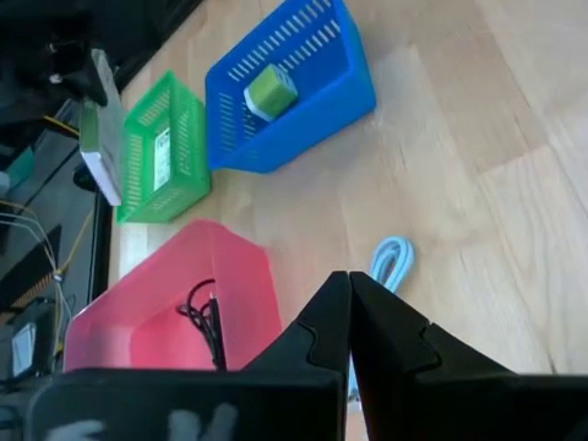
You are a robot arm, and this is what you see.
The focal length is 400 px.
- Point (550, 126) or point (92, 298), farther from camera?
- Point (92, 298).
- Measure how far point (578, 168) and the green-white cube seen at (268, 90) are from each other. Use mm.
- 246 millimetres.
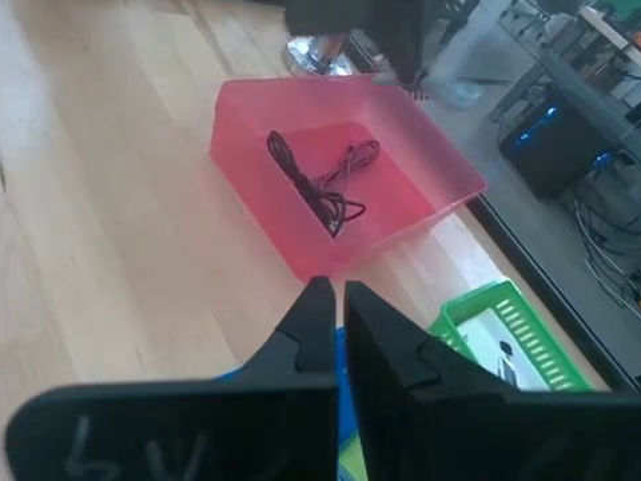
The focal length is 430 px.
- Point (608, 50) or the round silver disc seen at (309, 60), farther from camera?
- Point (608, 50).
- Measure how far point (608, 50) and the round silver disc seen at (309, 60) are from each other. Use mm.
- 3300 millimetres.
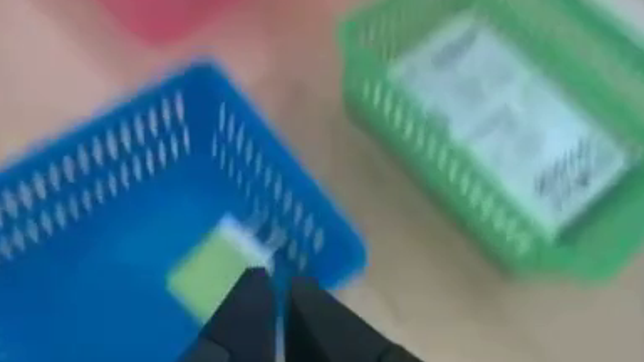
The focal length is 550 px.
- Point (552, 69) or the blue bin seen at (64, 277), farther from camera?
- Point (552, 69).
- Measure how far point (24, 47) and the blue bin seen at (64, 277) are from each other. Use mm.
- 138 millimetres.
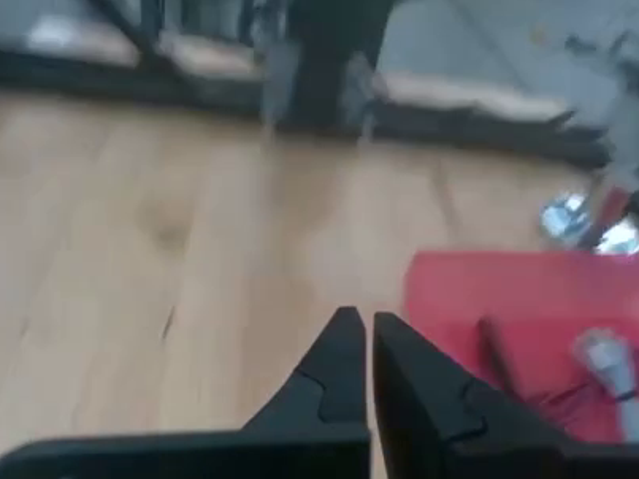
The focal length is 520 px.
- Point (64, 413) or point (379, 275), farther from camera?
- Point (379, 275).
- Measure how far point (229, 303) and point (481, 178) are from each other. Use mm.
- 342 millimetres.
